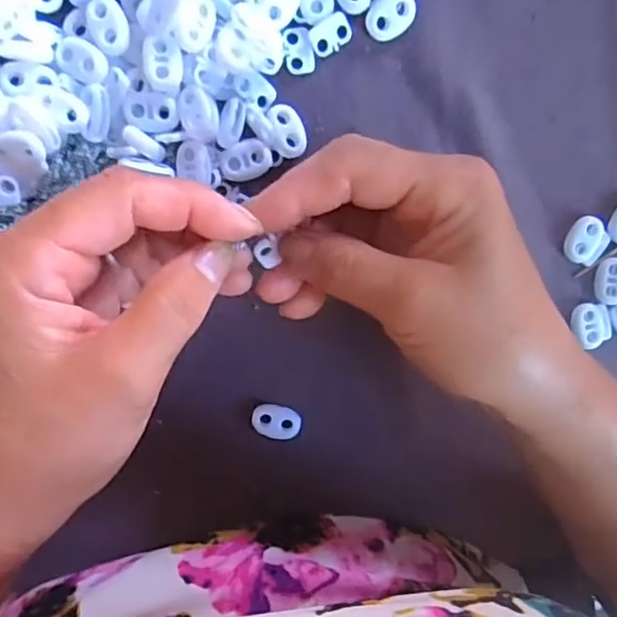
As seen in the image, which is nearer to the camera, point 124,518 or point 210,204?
point 210,204

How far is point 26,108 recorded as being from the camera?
0.26 m

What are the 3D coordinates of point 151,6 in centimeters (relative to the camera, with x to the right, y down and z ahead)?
(-6.1, -11.8, 26.4)

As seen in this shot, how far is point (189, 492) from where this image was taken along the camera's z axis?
299mm

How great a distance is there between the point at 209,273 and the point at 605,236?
189 millimetres

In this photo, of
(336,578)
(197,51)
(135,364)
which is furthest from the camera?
(197,51)

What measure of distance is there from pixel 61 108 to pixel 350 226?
0.13 meters

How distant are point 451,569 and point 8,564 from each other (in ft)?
0.58

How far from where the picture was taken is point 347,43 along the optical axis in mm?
282

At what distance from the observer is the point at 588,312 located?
11.34 inches

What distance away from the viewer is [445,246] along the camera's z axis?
21.1cm

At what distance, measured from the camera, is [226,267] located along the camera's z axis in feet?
0.73

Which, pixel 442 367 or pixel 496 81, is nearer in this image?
pixel 442 367

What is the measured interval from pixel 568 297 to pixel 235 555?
19.5cm

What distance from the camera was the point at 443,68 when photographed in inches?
11.15

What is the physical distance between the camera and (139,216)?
20.1cm

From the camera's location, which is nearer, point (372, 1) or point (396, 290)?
point (396, 290)

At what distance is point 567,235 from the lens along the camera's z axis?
289 millimetres

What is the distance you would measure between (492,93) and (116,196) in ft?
0.59

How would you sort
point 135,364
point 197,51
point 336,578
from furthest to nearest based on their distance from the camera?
point 197,51, point 336,578, point 135,364

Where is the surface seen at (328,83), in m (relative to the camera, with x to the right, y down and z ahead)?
(0.010, -0.100, 0.287)

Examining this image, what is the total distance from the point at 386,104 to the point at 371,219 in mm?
73

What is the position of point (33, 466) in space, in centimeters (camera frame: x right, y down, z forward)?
(-8.0, 4.7, 18.6)
